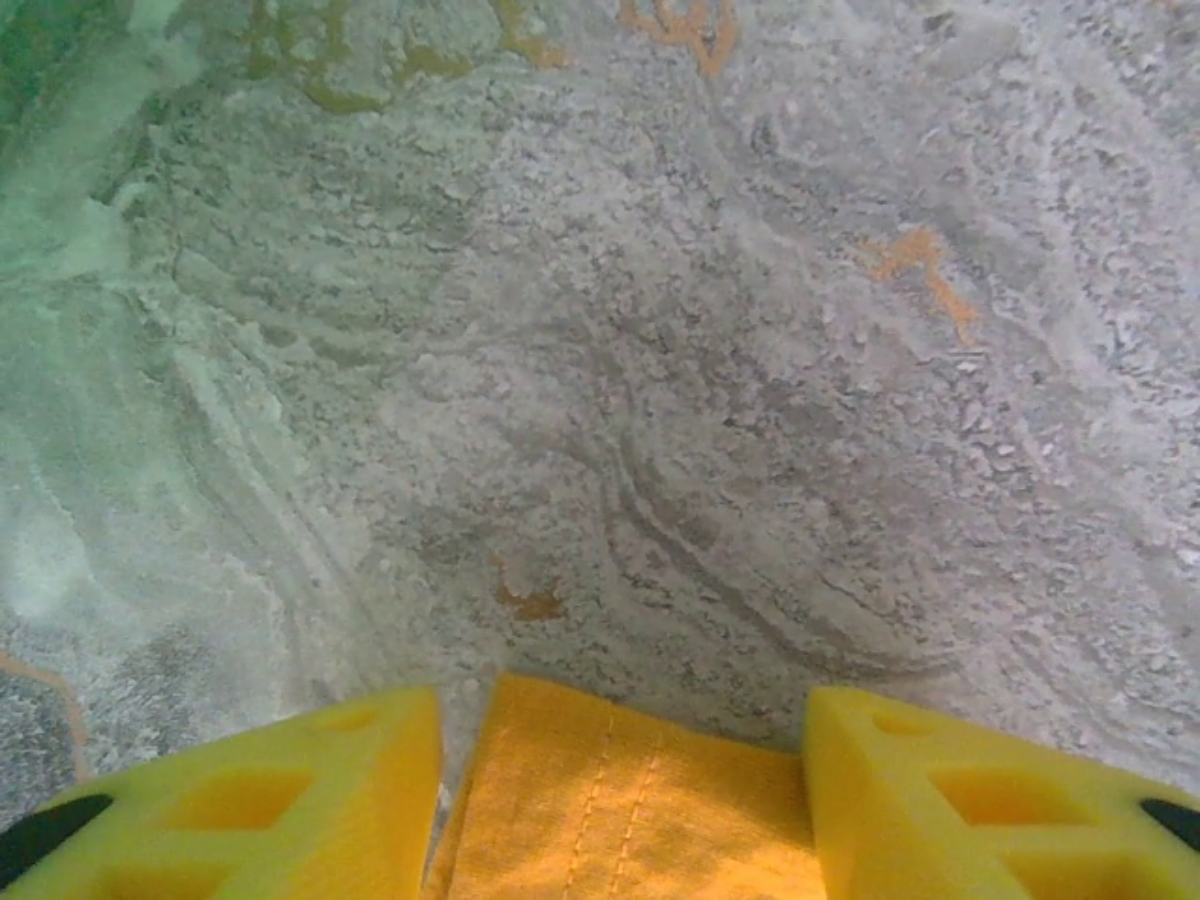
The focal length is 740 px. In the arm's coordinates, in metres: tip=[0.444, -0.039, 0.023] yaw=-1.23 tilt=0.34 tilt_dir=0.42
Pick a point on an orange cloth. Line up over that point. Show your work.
Orange cloth: at (589, 797)
Where the gripper would land: (620, 716)
Offset right in the image: about -0.004 m
Offset up in the image: about -0.012 m
Image right, in the arm's axes = (cos(yaw), sin(yaw)) = (cos(-1.23), sin(-1.23)) = (0.334, -0.942)
Image up, in the arm's axes = (-sin(yaw), cos(yaw)) = (0.942, 0.334)
Move = offset right * image right + offset up * image up = -0.004 * (0.334, -0.942) + (-0.012) * (0.942, 0.334) = (-0.013, 0.000) m
Target = tip + move = (0.444, -0.039) + (-0.013, 0.000) = (0.431, -0.039) m
Distance to move = sqrt((-0.013)^2 + 0.000^2) = 0.013 m
Already lined up (within 0.02 m)? 0.013 < 0.02, so yes
